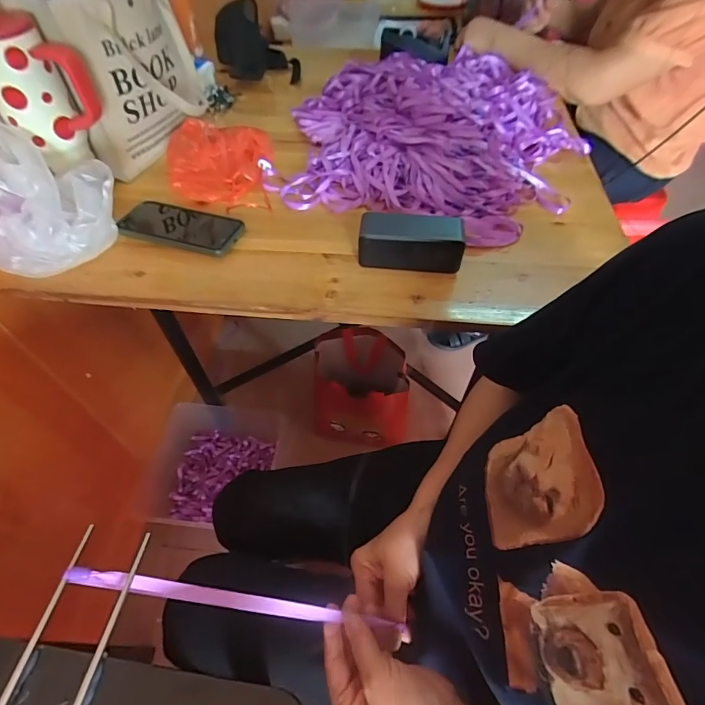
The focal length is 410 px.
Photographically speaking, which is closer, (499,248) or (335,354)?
(499,248)

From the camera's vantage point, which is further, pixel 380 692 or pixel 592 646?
pixel 380 692

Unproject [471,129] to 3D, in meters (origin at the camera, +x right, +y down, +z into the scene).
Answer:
(0.188, -0.353, 0.650)

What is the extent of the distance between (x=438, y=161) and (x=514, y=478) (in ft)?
1.604

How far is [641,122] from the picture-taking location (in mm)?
967

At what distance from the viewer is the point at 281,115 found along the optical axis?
2.618 ft

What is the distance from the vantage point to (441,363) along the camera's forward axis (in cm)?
142.9

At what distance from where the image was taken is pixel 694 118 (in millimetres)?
904

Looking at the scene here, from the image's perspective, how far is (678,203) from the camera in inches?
44.80

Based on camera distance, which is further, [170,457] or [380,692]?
[170,457]

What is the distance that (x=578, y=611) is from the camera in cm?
24.4

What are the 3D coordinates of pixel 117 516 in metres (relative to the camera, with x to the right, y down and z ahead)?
(-0.516, 0.362, 0.904)

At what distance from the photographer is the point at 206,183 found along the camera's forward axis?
2.101 ft

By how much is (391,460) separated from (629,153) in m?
0.926

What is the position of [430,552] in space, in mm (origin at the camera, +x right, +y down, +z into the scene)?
(70, 179, 368)

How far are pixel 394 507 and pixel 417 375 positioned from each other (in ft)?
1.967

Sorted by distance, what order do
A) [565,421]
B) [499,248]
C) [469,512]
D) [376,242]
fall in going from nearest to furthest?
[565,421], [469,512], [376,242], [499,248]

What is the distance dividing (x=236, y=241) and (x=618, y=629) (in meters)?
0.556

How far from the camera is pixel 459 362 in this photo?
1.415 meters

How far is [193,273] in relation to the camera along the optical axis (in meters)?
0.543

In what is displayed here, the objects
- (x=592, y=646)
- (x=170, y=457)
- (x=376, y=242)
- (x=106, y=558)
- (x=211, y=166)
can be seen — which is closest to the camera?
(x=592, y=646)

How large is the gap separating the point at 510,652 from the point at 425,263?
0.405 meters

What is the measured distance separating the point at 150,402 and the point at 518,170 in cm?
89.8
